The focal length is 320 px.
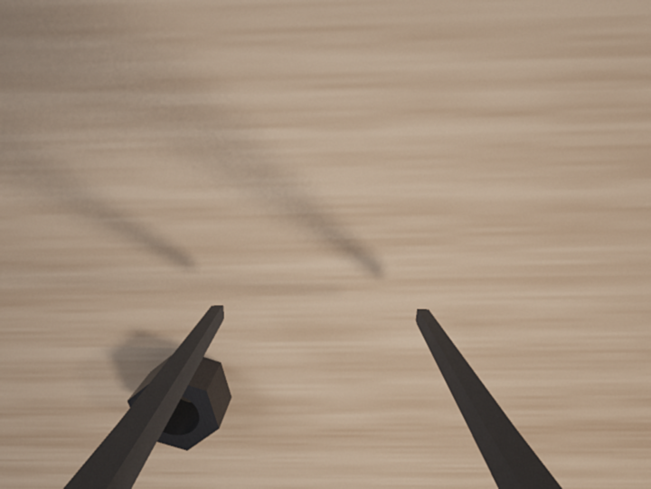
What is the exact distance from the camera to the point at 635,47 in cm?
12.0

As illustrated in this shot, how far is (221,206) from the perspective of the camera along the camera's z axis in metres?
0.142

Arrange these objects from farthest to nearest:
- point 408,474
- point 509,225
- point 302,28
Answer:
point 408,474 → point 509,225 → point 302,28

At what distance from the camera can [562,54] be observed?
4.79 inches

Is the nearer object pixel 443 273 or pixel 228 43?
pixel 228 43

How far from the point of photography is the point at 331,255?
0.483 ft

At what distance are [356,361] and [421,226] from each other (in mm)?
76

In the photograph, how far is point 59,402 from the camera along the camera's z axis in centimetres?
17.6

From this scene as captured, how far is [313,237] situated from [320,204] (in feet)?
0.051

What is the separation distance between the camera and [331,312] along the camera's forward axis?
15.6 cm

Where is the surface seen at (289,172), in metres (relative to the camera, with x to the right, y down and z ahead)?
(-0.015, -0.031, 0.137)

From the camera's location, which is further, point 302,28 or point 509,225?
point 509,225

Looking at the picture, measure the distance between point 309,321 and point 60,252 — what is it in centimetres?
12.1

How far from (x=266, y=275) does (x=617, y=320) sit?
0.170 metres

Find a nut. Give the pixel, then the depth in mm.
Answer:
(203, 396), 147 mm

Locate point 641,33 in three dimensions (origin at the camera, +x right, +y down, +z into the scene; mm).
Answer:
(117, -78, 119)

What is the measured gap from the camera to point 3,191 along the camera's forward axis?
5.58 inches

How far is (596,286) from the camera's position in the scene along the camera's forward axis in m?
0.149
